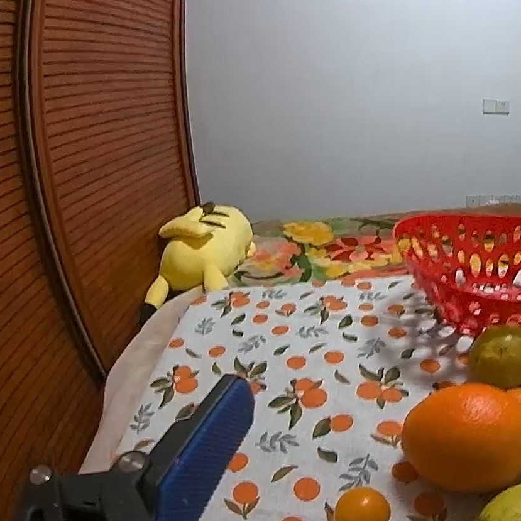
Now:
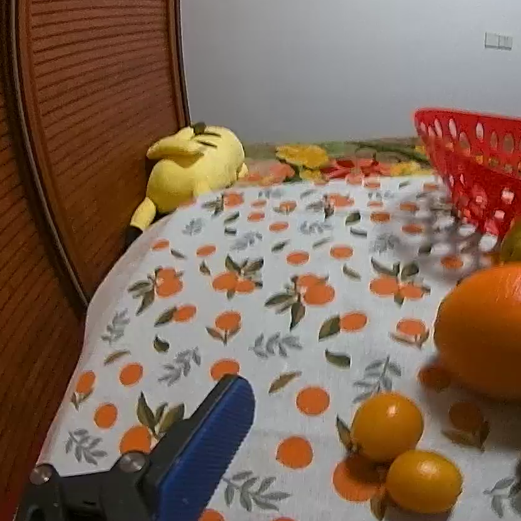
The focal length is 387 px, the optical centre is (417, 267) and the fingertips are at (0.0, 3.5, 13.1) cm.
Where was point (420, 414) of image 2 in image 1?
[387, 504]
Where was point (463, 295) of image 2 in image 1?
[422, 411]
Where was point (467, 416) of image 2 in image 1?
[429, 504]
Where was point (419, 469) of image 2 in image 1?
out of view
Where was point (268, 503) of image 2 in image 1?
out of view
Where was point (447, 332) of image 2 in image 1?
[409, 441]
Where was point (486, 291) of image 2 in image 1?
[440, 410]
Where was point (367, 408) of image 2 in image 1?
[346, 498]
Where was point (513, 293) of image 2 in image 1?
[461, 412]
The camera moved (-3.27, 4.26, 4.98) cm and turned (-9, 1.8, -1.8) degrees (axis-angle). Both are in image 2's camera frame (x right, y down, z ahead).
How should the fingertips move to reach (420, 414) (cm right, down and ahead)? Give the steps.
In image 1: (387, 504)
Lens distortion: too large to triangulate
Depth by eye ~ 18.9 cm
Right of the camera ~ 0.1 cm
Down from the camera ~ 7.6 cm
Offset = (right, down, depth) - fingertips = (0.1, 7.6, 18.9) - (0.0, 3.5, 13.1) = (0.1, 4.1, 5.8) cm
Between the fingers? no
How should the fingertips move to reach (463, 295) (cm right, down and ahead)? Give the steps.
In image 1: (422, 411)
Lens distortion: small
With the camera's turn undone = (422, 411) rotated by (9, -1.8, 1.8) degrees = (406, 345)
Disparity in x = 406 - 463 = -57 px
Pixels from centre = 406 - 417 = -11 px
Depth = (focal length * move right - pixels from centre * move ahead) / disparity = (387 * (-3.27) - (-11) * 4.98) / (-57) = (-1265.49 - (-54.78)) / (-57) = -1210.71 / (-57) = 21.2 cm
Right of the camera = (x - centre x) * depth / focal length = (463 - 417) * 21.2 / 387 = 2.5 cm
Down from the camera = (y - centre y) * depth / focal length = (295 - 267) * 21.2 / 387 = 1.5 cm
Offset = (right, down, depth) - fingertips = (2.5, 1.5, 21.2) - (0.0, 3.5, 13.1) = (2.5, -2.0, 8.1) cm
Between the fingers? no
